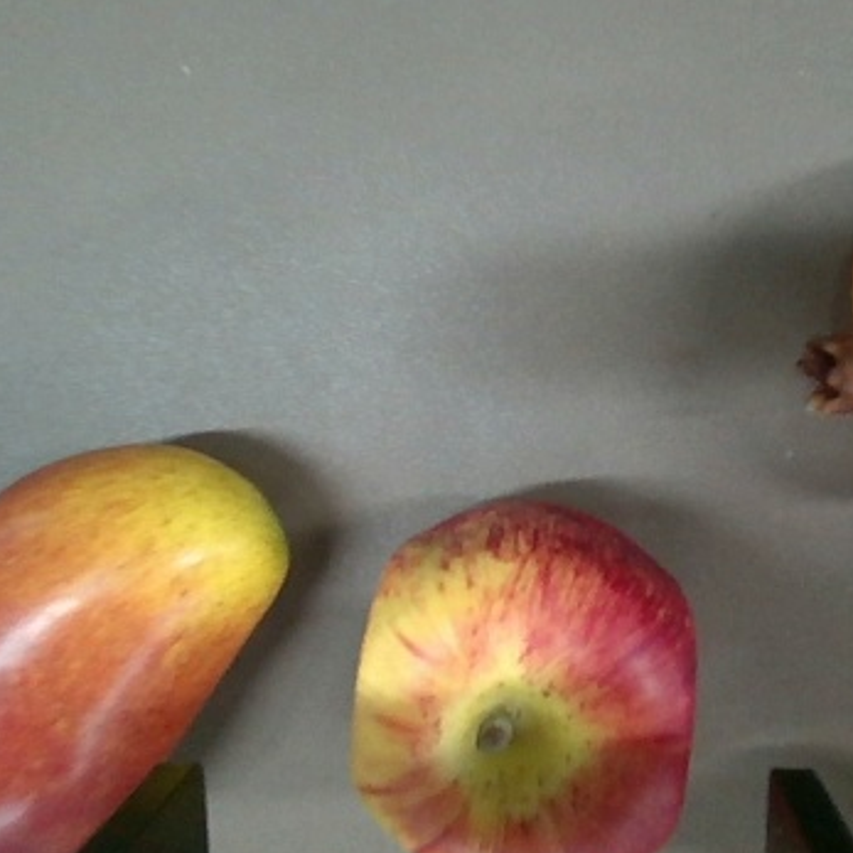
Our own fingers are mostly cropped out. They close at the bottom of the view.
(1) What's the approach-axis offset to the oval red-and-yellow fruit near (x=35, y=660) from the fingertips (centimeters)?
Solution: Approx. 1.6cm
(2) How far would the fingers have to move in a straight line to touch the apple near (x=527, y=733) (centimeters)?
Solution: Approx. 1.6cm
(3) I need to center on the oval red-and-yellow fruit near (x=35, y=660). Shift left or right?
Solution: Left
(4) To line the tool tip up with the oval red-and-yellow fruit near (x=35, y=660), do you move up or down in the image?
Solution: Up
